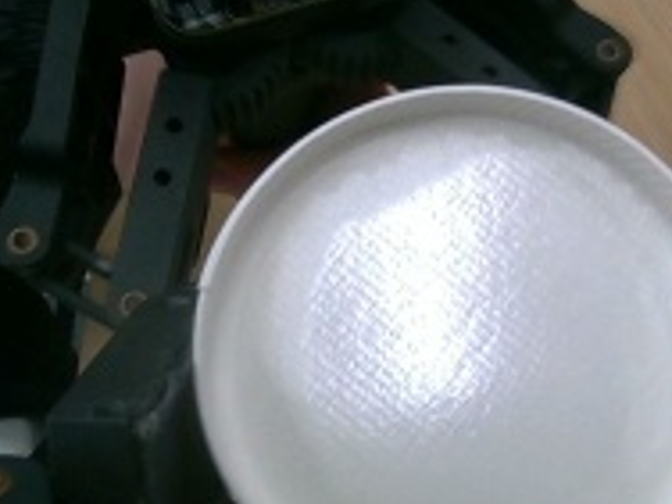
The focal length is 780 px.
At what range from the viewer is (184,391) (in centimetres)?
7.8

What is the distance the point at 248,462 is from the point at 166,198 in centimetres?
7.8

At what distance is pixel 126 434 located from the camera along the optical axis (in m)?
0.07

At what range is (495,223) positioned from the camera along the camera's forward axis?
83 mm

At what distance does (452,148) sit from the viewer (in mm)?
85

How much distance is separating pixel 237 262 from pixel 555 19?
3.91 inches

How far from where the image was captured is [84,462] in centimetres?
7.0

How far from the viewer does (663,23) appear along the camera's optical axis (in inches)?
14.48

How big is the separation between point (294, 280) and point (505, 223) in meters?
0.02

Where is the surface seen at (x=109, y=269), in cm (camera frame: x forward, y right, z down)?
(14.3, -4.1, 0.3)

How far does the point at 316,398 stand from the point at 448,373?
1.4 centimetres

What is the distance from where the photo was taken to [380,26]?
0.15 meters

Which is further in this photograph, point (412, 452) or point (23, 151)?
point (23, 151)

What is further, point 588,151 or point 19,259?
point 19,259

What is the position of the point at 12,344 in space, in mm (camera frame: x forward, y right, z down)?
(403, -163, 48)

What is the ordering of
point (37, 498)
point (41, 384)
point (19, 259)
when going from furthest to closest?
point (41, 384), point (19, 259), point (37, 498)

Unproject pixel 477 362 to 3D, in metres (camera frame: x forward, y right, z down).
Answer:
(0.080, 0.015, 0.012)

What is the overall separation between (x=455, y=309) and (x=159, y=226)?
0.255 feet

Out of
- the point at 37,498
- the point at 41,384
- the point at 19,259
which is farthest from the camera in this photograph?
the point at 41,384

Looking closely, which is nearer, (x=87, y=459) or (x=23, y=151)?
(x=87, y=459)

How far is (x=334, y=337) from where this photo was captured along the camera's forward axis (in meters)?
0.08

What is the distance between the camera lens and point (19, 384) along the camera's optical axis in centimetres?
39.2

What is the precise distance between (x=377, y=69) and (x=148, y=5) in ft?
0.15
